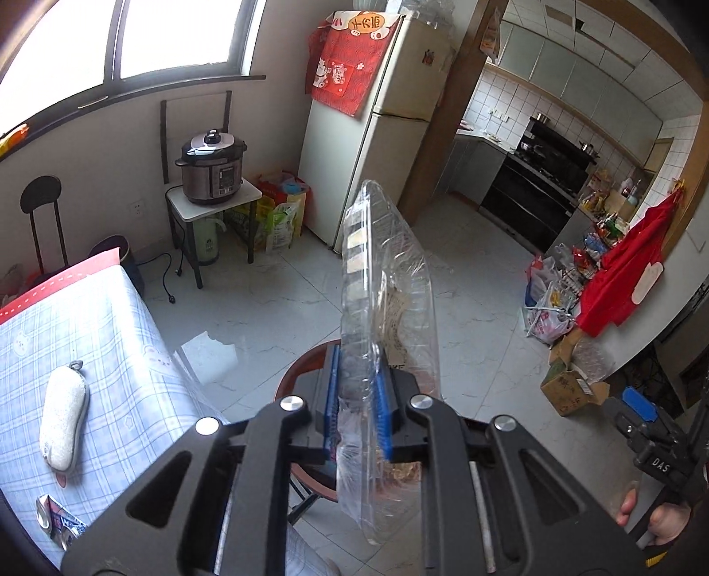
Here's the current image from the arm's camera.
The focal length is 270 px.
Query: Tell which is farther away: the spot at pixel (515, 410) or the spot at pixel (222, 438). Use a full sentence.
Result: Of the spot at pixel (515, 410) and the spot at pixel (222, 438), the camera is farther from the spot at pixel (515, 410).
Query: What is the direct line distance between the spot at pixel (178, 420) and the spot at pixel (222, 438)? (in centimetres) Use a full sentence.
Result: The real-world distance between the spot at pixel (178, 420) and the spot at pixel (222, 438) is approximately 24.6 centimetres.
Query: Now find how far the spot at pixel (515, 410) is from the spot at pixel (275, 247). (in centimetres) Use a full sentence.
Result: Between the spot at pixel (275, 247) and the spot at pixel (515, 410), the distance is 164.1 centimetres.
